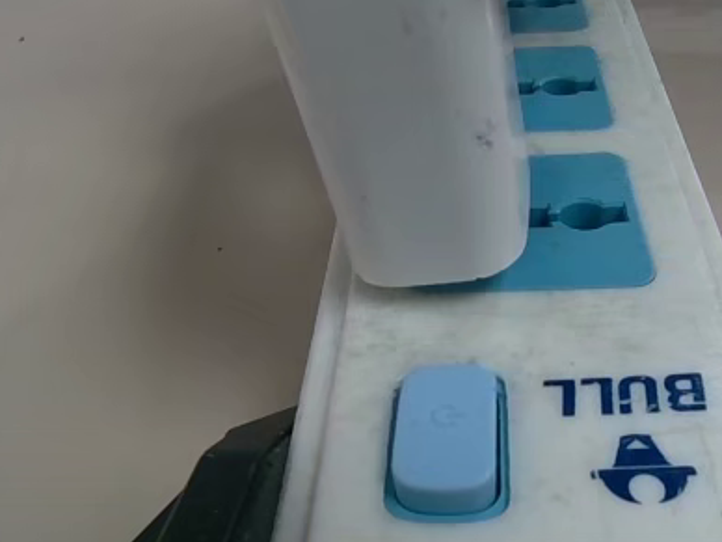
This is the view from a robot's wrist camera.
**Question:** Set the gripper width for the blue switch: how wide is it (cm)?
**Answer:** The span of the blue switch from edge to edge is 1.2 centimeters.

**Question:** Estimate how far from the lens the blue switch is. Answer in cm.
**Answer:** The blue switch appears at a camera distance of 7.6 centimeters.

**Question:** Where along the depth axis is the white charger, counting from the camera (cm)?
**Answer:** Seen from the camera, the white charger lies at a depth of 7.5 centimeters.

